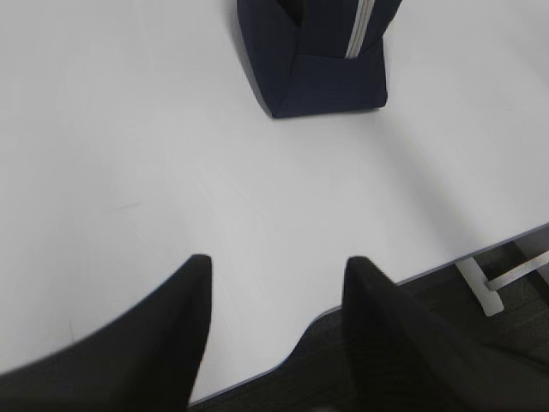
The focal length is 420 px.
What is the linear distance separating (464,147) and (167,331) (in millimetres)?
463

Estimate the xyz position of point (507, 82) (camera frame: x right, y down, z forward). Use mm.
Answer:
(292, -137, 535)

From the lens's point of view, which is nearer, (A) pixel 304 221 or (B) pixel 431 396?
(B) pixel 431 396

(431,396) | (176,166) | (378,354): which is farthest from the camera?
(176,166)

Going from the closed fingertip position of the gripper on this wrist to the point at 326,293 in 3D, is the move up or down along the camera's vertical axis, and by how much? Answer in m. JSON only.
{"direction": "down", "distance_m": 0.057}

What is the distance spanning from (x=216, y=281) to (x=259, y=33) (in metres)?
0.273

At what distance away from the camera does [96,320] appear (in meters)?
0.343

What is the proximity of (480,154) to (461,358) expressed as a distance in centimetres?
44.7

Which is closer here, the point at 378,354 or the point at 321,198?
the point at 378,354

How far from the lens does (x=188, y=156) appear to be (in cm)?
44.0

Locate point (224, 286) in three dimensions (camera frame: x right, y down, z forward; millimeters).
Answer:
(-43, 82, 366)

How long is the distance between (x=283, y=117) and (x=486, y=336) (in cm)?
93.3

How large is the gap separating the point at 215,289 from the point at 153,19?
1.255ft

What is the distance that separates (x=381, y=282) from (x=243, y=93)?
424 millimetres

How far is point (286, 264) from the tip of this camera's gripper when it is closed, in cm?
26.3

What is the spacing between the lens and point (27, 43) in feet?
1.698

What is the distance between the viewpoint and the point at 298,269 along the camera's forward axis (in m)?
0.379

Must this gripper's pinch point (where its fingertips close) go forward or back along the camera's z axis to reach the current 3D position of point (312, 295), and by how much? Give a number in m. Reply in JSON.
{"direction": "forward", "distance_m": 0.246}

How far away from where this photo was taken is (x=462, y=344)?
0.076 m

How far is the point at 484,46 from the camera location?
572 millimetres

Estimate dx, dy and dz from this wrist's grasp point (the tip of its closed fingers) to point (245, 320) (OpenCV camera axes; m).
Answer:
(-0.026, 0.075, 0.231)

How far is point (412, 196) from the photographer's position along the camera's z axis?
1.411ft

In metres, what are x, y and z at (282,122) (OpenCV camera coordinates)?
(0.009, -0.079, 0.475)

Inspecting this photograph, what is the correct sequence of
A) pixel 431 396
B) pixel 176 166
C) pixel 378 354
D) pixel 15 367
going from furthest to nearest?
1. pixel 176 166
2. pixel 15 367
3. pixel 378 354
4. pixel 431 396

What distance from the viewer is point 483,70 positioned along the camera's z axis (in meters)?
0.544

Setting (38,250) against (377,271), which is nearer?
(377,271)

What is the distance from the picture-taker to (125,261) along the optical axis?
0.372 meters
